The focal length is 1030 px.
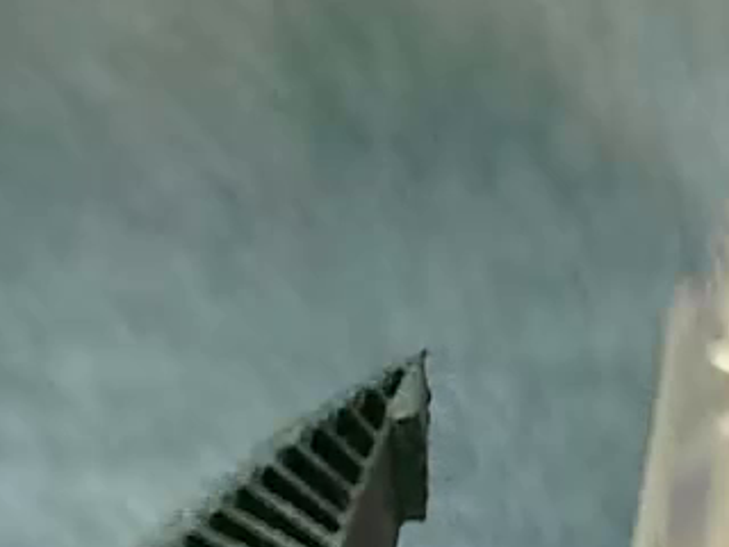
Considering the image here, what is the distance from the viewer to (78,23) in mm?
365

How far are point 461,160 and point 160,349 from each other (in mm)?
114

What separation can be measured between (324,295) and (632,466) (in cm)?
10.9

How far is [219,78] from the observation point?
0.355 m

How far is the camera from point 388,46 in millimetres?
350

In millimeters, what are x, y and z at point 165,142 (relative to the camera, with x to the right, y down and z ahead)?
(-67, -44, 352)

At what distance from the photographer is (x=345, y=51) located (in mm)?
351

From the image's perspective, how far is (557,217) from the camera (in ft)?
1.077

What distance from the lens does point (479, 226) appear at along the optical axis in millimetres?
331

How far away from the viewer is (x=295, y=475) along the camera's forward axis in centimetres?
11.2

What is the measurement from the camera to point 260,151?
13.65 inches

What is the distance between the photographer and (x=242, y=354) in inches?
12.99

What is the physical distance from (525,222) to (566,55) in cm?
6.0

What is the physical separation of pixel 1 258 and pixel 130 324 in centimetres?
5.0

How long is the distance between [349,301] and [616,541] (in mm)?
109

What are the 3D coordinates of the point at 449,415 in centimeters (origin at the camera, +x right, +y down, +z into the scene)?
(2.6, 4.4, 31.7)

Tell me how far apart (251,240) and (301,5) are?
85 mm

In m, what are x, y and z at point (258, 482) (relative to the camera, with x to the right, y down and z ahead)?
(-0.011, 0.022, 0.109)
